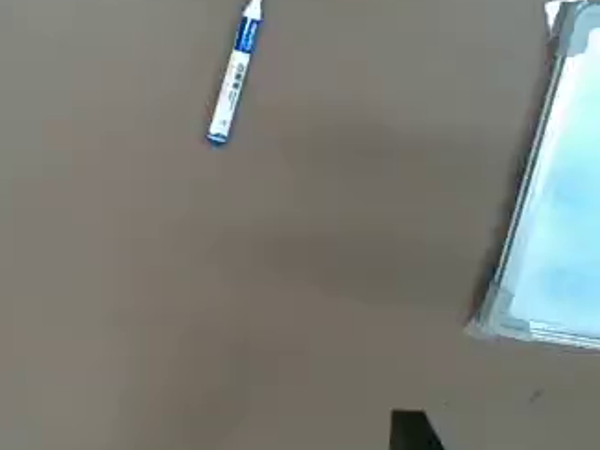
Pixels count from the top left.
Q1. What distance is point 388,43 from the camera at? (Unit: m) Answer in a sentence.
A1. The camera sees point 388,43 at a depth of 0.600m.

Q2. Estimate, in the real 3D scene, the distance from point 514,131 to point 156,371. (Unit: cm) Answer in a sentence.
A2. In the real scene, point 514,131 and point 156,371 are separated by 38.1cm, point to point.

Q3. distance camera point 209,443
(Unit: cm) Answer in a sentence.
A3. Relative to the camera, point 209,443 sits at a depth of 67.5cm.

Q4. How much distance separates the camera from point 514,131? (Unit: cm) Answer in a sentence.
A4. The depth of point 514,131 is 63.6cm.

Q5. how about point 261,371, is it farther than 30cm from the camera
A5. yes

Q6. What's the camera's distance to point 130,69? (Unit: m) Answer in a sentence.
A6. The z-distance from the camera to point 130,69 is 0.574m.

